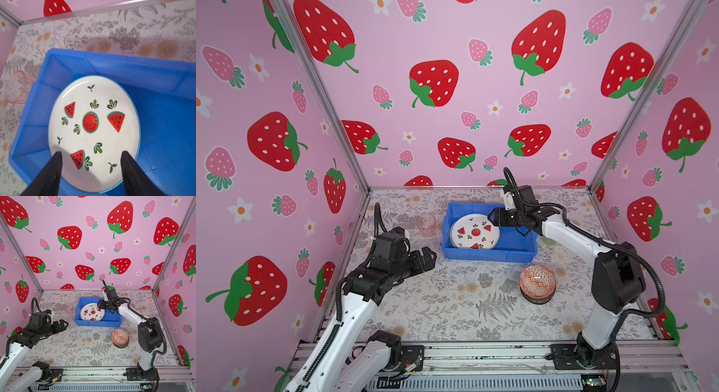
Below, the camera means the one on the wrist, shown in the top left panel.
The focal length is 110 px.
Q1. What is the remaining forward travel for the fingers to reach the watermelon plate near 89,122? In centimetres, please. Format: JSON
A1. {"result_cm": 12}

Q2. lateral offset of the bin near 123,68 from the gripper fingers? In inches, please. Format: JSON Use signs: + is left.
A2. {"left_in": -2}

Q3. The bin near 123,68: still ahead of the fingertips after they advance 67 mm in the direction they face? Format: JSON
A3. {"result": true}

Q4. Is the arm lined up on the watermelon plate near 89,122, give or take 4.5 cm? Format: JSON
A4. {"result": false}

